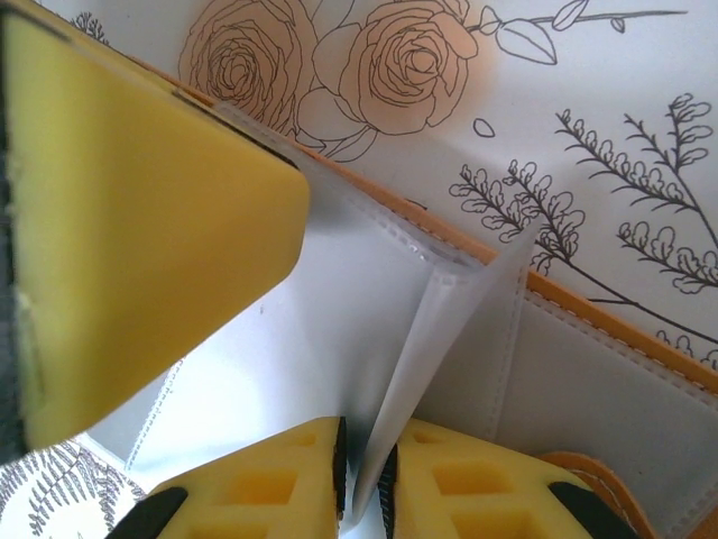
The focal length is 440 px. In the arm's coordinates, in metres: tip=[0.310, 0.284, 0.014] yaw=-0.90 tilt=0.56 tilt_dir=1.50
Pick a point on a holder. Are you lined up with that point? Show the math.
Holder: pixel (595, 393)
Going straight down, the gripper lands at: (367, 436)
Gap right in the image ≈ 0.042 m
Gap up in the image ≈ 0.015 m
Image right, in the arm's axes = (cos(yaw), sin(yaw)) = (cos(-0.90), sin(-0.90)) = (0.622, -0.783)
Image up, in the arm's axes = (-sin(yaw), cos(yaw)) = (0.783, 0.622)
Move = gap right * image right + gap up * image up = 0.042 * (0.622, -0.783) + 0.015 * (0.783, 0.622) = (0.038, -0.024) m
Target = tip + move = (0.310, 0.284) + (0.038, -0.024) = (0.348, 0.260) m
Length of the move = sqrt(0.038^2 + (-0.024)^2) = 0.045 m
Lined up (within 0.02 m)? 0.045 >= 0.02, so no
